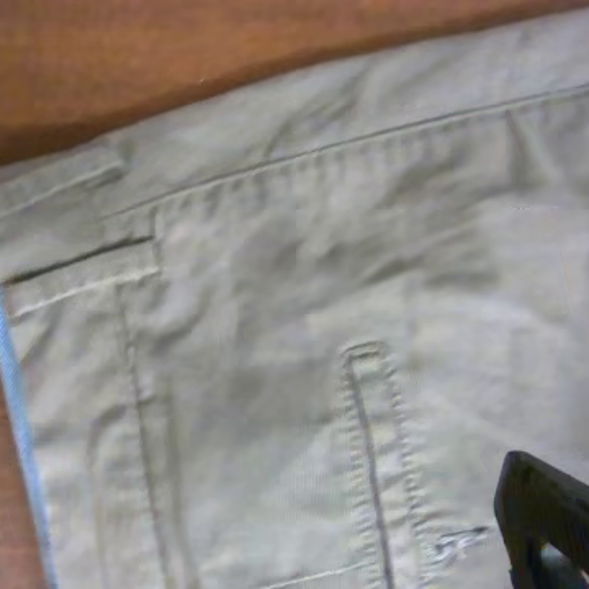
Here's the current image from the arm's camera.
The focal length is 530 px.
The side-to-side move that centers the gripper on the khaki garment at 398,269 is 5.9 cm right.
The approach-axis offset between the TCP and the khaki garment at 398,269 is 11.8 cm.
